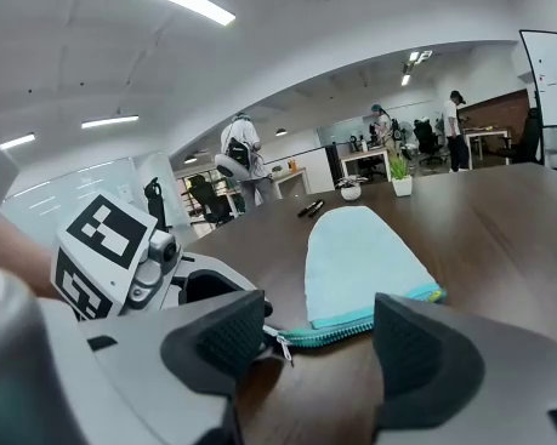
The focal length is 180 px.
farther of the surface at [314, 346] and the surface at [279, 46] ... The surface at [279, 46].
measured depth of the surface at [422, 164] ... 11ft.
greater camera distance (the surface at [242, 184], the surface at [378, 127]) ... The surface at [378, 127].
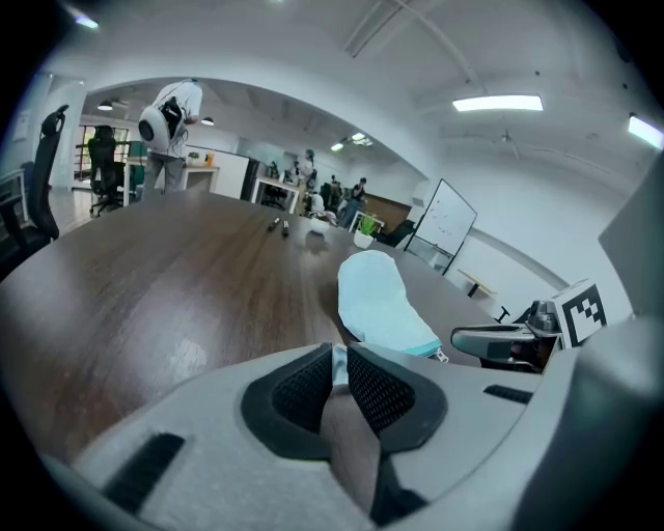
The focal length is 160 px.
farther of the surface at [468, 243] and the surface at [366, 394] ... The surface at [468, 243].
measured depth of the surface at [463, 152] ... 8ft.
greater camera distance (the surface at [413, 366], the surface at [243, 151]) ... The surface at [243, 151].
